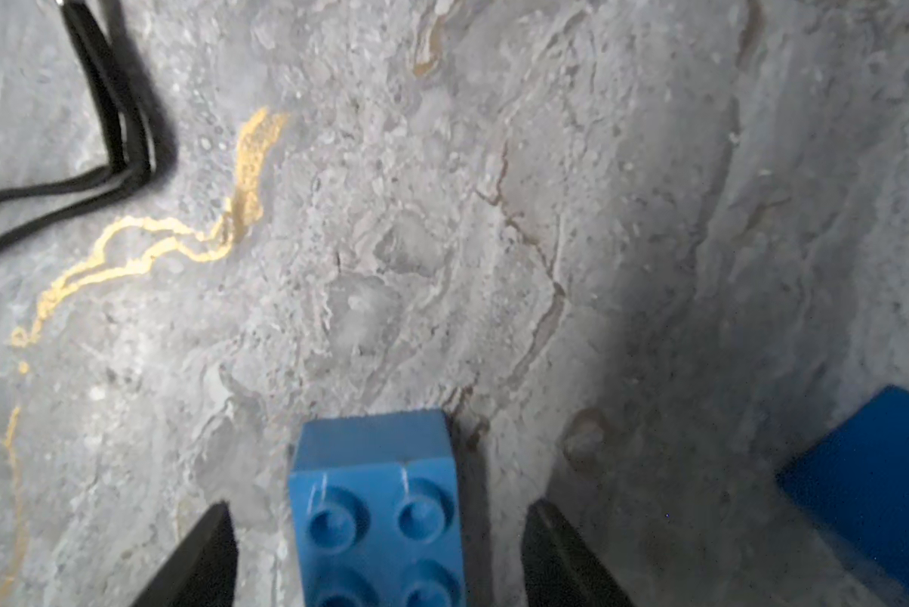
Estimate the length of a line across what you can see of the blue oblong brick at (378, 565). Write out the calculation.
Actual span: about 3.1 cm
Edges: (301, 573), (463, 558)
Apparent span = sqrt((463 - 301)^2 + (573 - 558)^2) = 163 px
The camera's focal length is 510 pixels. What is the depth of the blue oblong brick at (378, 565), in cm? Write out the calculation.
Distance from the camera = focal length * actual span / apparent span = 510 * 3.1 / 163 = 9.7 cm
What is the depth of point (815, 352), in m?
0.111
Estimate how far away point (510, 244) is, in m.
0.107
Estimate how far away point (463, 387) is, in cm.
11.2
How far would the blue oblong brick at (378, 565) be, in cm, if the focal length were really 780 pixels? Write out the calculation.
Distance from the camera = focal length * actual span / apparent span = 780 * 3.1 / 163 = 14.8 cm
